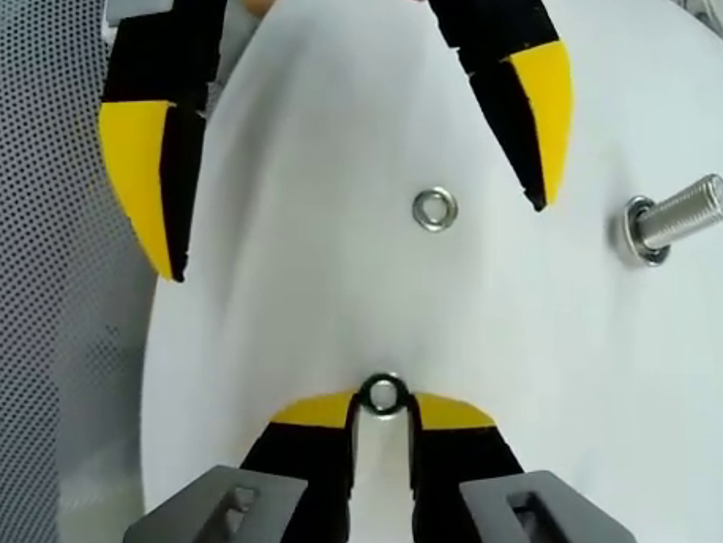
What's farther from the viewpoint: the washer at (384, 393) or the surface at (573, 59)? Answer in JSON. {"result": "surface at (573, 59)"}
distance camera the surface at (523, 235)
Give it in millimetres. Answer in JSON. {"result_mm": 136}
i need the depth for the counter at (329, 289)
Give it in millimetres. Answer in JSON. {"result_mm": 136}
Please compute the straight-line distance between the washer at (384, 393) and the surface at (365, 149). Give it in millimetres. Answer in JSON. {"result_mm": 107}
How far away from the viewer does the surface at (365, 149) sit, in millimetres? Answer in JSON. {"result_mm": 147}
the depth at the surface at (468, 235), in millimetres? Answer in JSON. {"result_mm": 137}
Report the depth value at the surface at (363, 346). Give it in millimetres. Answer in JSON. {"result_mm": 131}
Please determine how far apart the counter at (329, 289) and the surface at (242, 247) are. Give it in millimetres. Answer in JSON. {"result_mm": 44}
